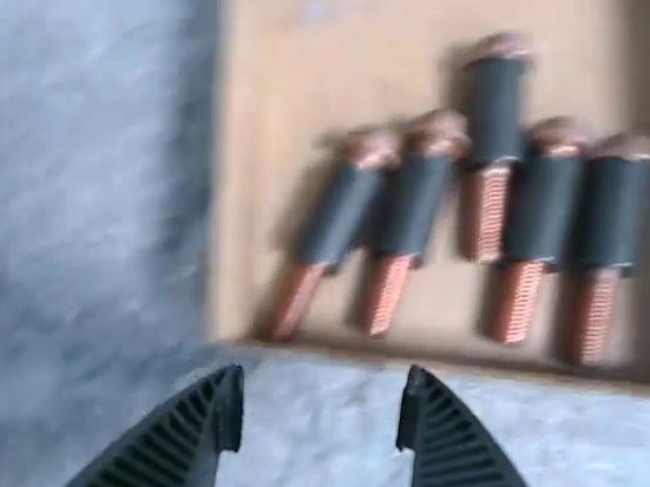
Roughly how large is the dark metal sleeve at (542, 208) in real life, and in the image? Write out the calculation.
Real size ≈ 3.5 cm
Edge pixels: (534, 260), (551, 157)
Size in pixels = √((551 - 534)² + (260 - 157)²) = 104 px
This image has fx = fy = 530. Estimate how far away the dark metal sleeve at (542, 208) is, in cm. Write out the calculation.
Distance from the camera = focal length · real size / size in pixels = 530 · 3.5 / 104 = 17.8 cm
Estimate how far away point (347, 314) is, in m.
0.176
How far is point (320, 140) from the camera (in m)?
0.186
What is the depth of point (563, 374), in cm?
17.4
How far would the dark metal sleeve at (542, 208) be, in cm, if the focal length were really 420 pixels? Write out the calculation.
Distance from the camera = focal length · real size / size in pixels = 420 · 3.5 / 104 = 14.1 cm
